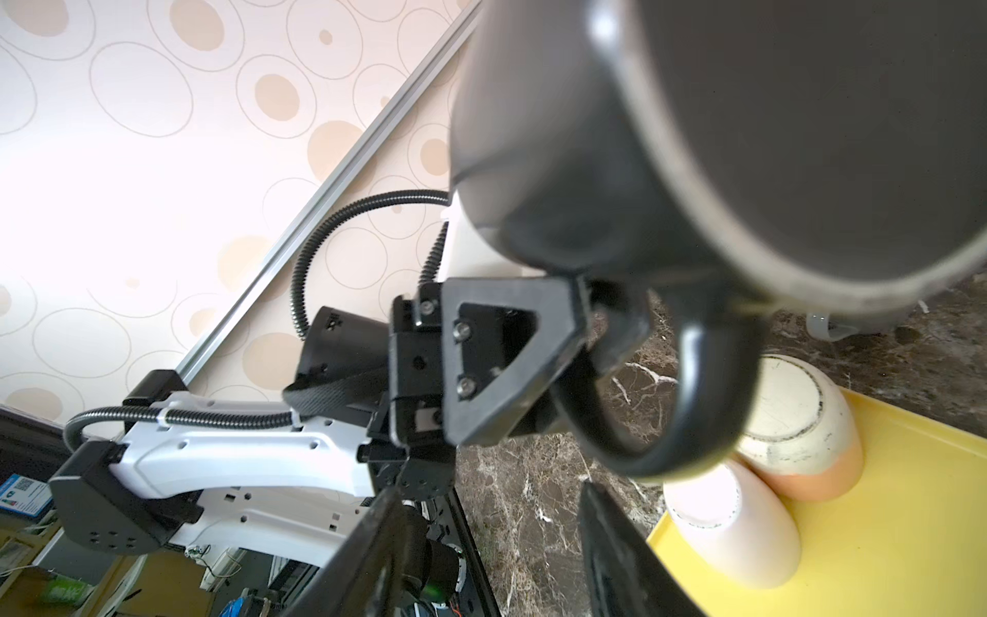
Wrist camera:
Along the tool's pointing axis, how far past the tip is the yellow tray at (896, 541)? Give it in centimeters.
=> Approximately 8.5 centimeters.
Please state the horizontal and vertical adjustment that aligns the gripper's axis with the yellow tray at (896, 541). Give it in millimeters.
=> Move 293 millimeters to the right and 167 millimeters down.
